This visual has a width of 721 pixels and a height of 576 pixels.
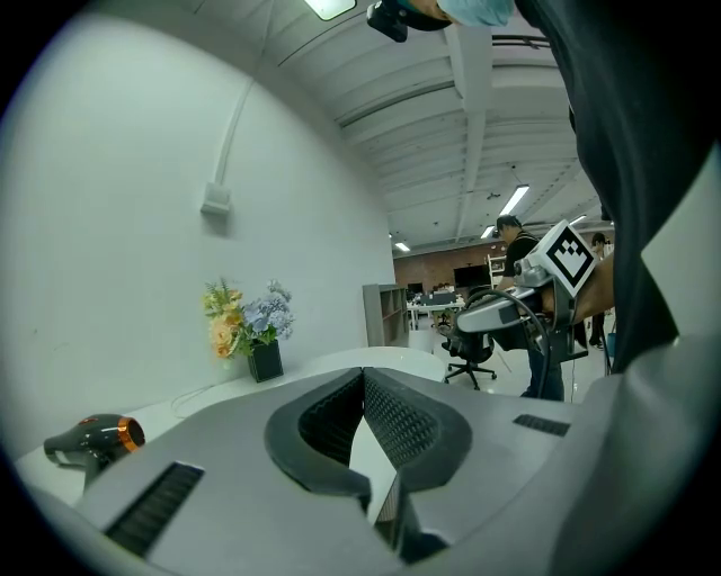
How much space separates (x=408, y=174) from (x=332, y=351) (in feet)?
8.867

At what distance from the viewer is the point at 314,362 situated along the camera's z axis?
59.1cm

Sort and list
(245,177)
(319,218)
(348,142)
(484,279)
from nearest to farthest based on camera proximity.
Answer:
(245,177)
(319,218)
(348,142)
(484,279)

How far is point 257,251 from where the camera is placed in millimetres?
591

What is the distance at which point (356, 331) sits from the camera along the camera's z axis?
1.201 meters

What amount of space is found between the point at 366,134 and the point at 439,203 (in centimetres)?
243.3

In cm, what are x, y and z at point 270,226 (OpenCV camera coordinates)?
(-37.8, -25.3, 65.1)

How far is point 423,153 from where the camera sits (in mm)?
1873

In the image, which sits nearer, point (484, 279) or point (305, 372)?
point (305, 372)

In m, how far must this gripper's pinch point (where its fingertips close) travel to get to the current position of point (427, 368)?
0.452

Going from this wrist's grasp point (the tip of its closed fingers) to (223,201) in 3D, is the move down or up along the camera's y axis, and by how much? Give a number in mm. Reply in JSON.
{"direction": "up", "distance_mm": 328}

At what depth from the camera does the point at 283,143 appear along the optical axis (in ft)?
2.306

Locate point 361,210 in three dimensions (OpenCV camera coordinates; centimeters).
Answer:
(0.7, -71.3, 152.8)

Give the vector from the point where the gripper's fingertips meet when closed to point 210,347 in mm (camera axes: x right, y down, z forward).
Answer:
(-464, 133, 292)

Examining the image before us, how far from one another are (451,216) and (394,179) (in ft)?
7.016

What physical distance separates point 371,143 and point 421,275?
11.401ft

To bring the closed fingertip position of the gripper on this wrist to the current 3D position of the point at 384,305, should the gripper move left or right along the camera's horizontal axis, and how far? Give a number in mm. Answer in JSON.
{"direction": "right", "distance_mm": 214}

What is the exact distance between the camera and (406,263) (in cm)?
458.4

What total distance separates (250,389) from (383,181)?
9.695 ft

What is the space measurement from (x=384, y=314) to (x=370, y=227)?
2.869ft

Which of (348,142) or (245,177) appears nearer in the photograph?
(245,177)

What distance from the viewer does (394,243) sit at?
4.160m

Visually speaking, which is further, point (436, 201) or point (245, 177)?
point (436, 201)

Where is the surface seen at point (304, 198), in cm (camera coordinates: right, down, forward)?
(-30.4, -48.2, 84.8)

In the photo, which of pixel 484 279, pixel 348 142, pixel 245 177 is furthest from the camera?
pixel 484 279

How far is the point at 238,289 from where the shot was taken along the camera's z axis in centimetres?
51.2

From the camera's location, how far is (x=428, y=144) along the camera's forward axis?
1.705m
